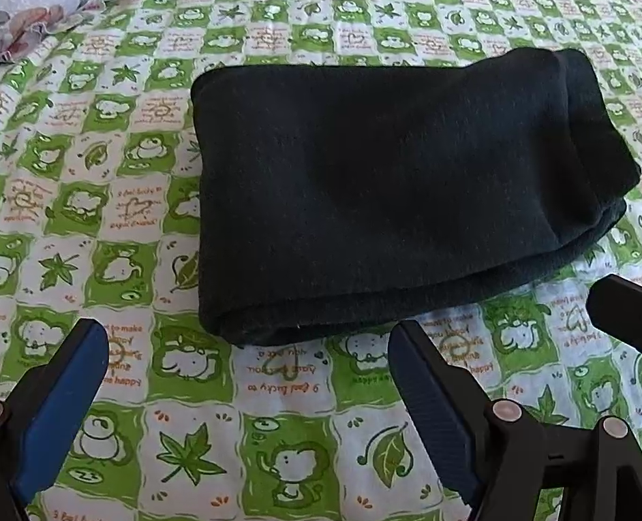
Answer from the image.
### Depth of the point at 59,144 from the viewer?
25.2 centimetres

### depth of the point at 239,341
15.1 centimetres

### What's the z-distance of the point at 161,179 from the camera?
24.1 centimetres

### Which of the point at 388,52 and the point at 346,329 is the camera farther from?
the point at 388,52

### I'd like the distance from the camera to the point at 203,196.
16.8 centimetres

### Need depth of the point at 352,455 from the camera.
15.9 centimetres

